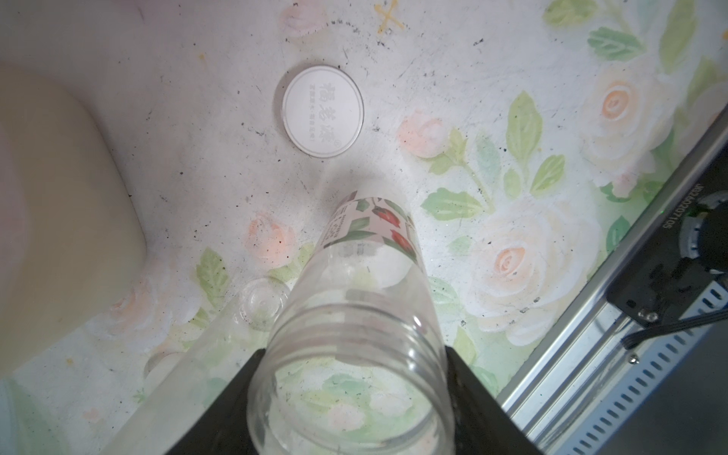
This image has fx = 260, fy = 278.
How far to the left or right of where the gripper is pointing is the slim plain jar at (x=260, y=304)?
1: right 9cm
2: left 9cm
2: left 9cm
what is distance of the slim plain jar at (x=260, y=304) to the camera
1: 17cm
2: 24cm
3: 36cm
2: 24cm
